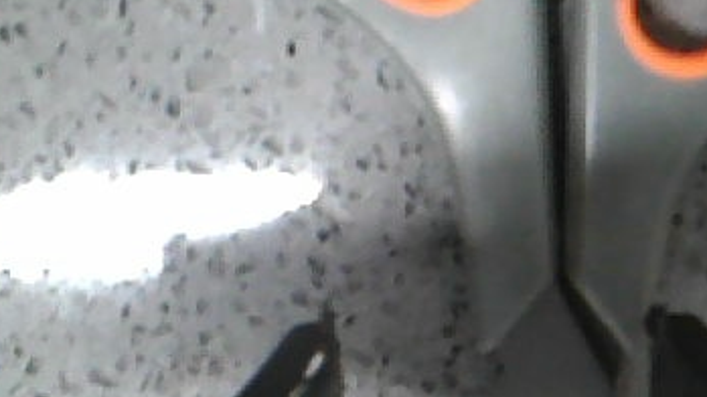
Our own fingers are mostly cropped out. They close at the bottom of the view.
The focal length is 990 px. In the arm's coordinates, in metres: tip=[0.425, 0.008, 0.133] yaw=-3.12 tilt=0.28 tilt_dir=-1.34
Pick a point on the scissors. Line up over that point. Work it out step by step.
Scissors: pixel (566, 199)
Where the gripper would land: (508, 342)
Offset right in the picture ≈ 0.008 m
Offset up in the picture ≈ 0.020 m
Picture right, in the arm's axes = (cos(yaw), sin(yaw)) = (cos(-3.12), sin(-3.12)) = (-1.000, -0.022)
Picture up, in the arm's axes = (-sin(yaw), cos(yaw)) = (0.022, -1.000)
Move = offset right × picture right + offset up × picture up = 0.008 × (-1.000, -0.022) + 0.020 × (0.022, -1.000) = (-0.008, -0.020) m
Target = tip + move = (0.425, 0.008) + (-0.008, -0.020) = (0.417, -0.012) m
Distance to move = √((-0.008)² + (-0.020)²) = 0.022 m
Already lined up (within 0.02 m)? 0.022 ≥ 0.02, so no
